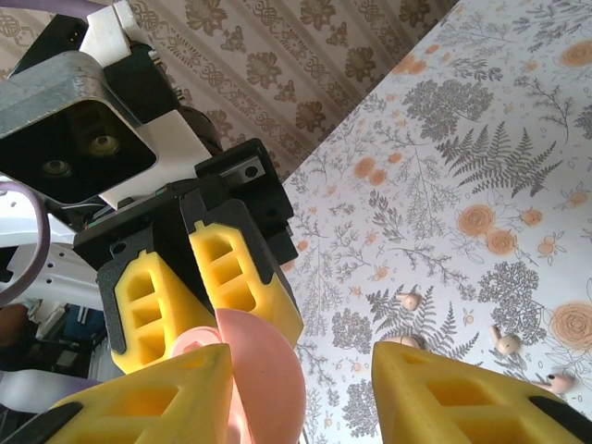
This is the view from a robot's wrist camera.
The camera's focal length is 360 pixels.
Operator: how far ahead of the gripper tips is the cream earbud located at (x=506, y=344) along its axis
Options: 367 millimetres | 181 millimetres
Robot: 181 millimetres
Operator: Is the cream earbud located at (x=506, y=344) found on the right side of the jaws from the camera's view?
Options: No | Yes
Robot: Yes
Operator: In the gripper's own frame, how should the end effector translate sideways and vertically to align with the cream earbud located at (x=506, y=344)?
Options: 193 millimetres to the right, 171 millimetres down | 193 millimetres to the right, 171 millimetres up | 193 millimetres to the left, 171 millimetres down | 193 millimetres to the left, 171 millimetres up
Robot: 193 millimetres to the right, 171 millimetres down
